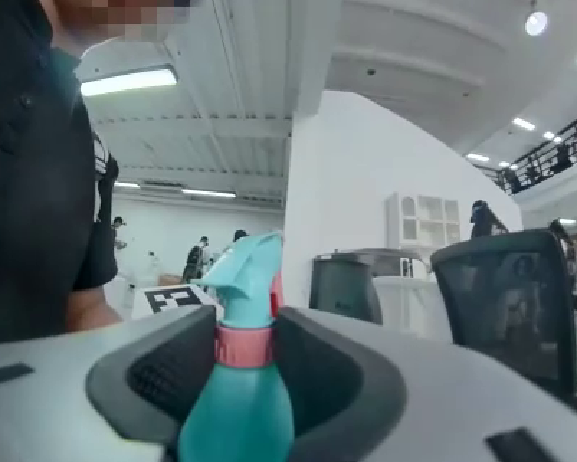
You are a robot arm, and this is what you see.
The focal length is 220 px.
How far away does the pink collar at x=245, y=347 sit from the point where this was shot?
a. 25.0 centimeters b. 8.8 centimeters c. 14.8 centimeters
b. 8.8 centimeters
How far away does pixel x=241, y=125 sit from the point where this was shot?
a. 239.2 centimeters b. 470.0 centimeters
a. 239.2 centimeters
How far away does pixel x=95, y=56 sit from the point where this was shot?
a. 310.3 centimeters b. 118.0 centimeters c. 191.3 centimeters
b. 118.0 centimeters
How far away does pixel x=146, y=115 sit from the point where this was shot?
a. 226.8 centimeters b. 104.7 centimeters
a. 226.8 centimeters
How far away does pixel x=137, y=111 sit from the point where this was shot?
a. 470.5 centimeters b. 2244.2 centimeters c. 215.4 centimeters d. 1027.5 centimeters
c. 215.4 centimeters
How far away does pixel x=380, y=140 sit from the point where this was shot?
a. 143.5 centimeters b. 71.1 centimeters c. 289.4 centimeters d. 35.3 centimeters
c. 289.4 centimeters
